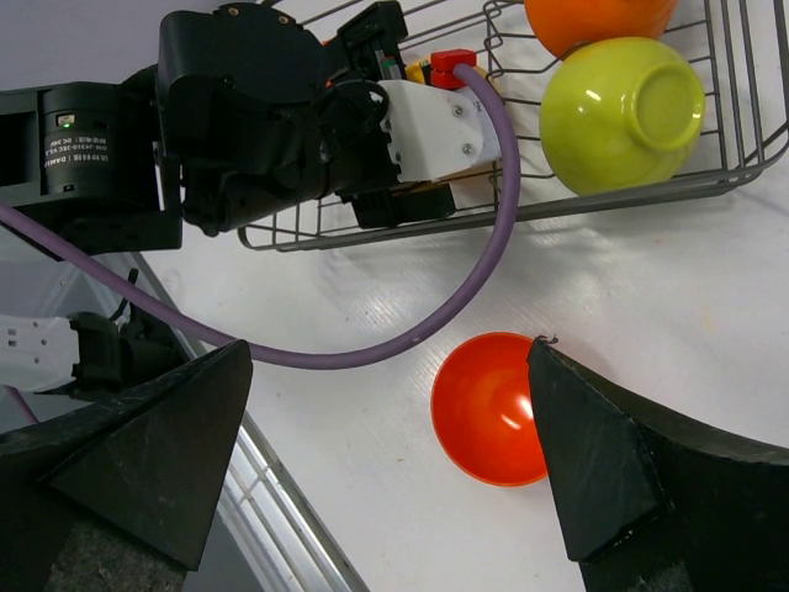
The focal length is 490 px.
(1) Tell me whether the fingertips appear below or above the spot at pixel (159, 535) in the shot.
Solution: The fingertips appear above the spot at pixel (159, 535) in the shot.
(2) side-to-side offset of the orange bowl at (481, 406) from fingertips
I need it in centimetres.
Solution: 6.8 cm right to line up with the orange bowl at (481, 406).
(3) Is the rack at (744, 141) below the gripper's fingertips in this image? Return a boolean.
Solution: False.
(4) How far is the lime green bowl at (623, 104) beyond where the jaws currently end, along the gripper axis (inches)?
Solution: The lime green bowl at (623, 104) is 7.5 in ahead.
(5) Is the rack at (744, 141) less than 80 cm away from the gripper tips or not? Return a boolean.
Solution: True
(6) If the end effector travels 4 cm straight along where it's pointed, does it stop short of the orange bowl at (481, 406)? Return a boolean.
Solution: True
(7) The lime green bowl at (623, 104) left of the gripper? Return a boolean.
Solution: False
